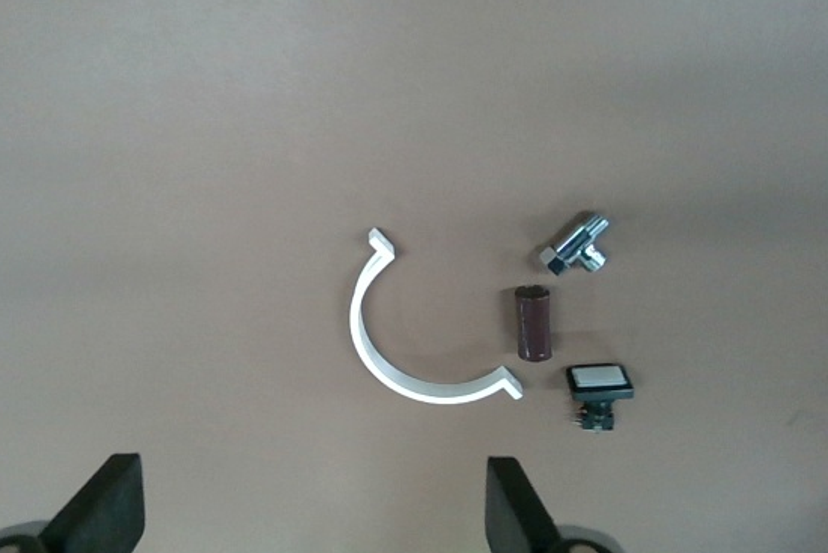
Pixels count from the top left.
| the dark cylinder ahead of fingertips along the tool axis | 323 mm |
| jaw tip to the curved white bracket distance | 391 mm |
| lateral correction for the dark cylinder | Right by 160 mm |
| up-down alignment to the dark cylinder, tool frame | Up by 9 mm |
